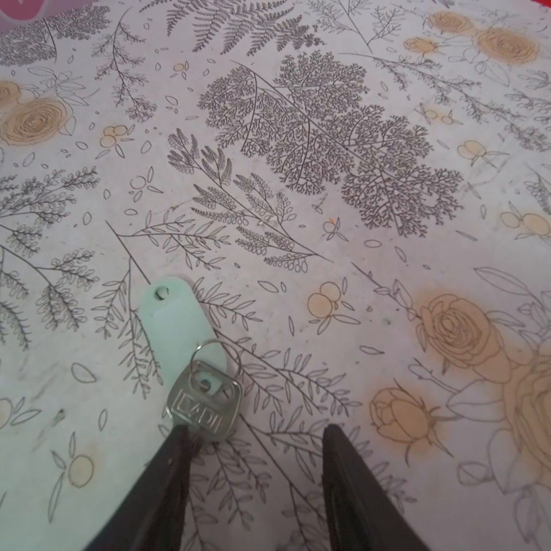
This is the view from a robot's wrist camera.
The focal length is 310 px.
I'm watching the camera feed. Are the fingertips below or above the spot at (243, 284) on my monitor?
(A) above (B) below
B
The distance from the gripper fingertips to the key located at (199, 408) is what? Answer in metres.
0.021 metres
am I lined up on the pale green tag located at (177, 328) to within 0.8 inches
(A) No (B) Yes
A
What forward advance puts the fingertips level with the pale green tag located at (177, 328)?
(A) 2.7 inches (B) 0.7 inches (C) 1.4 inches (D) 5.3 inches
C
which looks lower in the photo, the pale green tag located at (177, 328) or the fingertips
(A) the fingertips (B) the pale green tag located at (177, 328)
A
